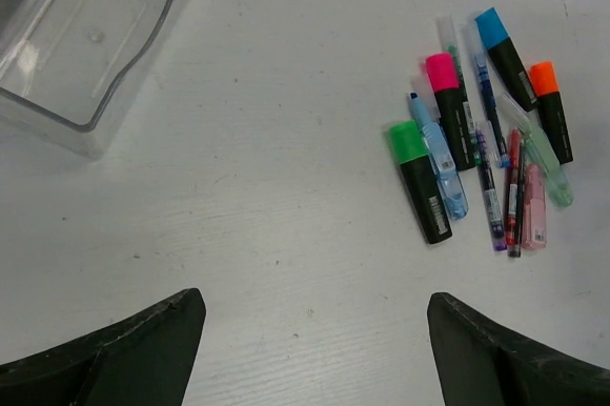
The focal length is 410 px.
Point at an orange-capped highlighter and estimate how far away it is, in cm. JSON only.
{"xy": [543, 77], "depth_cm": 41.5}
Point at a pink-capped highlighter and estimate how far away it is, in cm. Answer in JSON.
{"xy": [533, 205], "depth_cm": 39.6}
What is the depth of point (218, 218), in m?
0.290
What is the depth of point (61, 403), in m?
0.073
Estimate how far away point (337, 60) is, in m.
0.339
